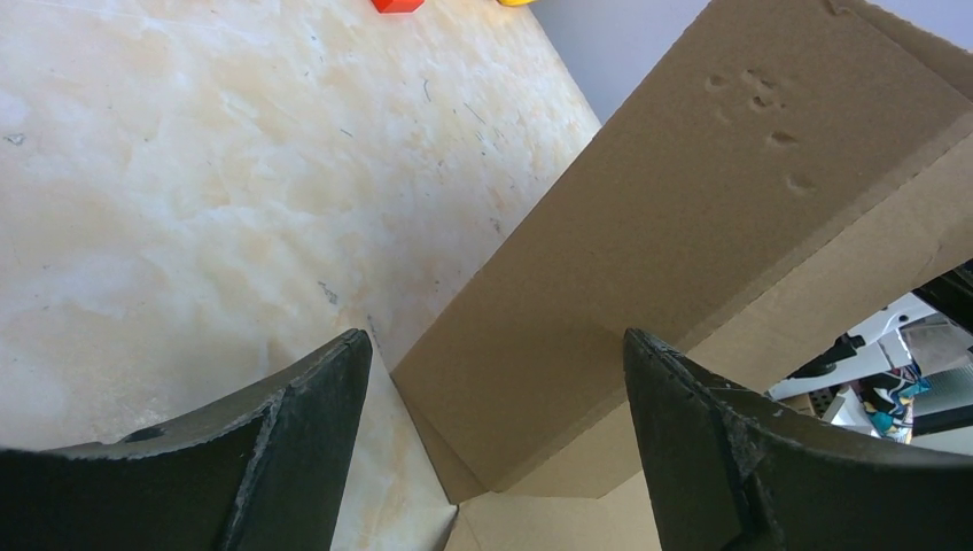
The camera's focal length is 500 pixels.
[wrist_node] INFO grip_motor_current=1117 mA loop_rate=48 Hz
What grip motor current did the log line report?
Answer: 1117 mA
How far forward until the jaws are level with the cardboard at (687, 207) (m)? Use a full sentence.
Answer: The cardboard at (687, 207) lies ahead of the gripper tips, along the gripper axis, by 0.021 m.
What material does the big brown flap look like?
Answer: corrugated cardboard
Which side would I find the cardboard at (687, 207) on relative to my fingers, left or right? Use a full sentence.
Answer: In this image, the cardboard at (687, 207) sits on the gripper's right.
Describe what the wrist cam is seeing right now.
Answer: Two dark gripper fingers reach in from the bottom corners, with a flap of brown cardboard tilted up between and beyond them. To the left is a pale, mottled surface, with bits of a red object and a yellow object cut off at the top edge. Some clutter shows in the background at the right.
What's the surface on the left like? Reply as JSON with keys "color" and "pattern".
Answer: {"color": "cream", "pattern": "mottled, marble-like"}
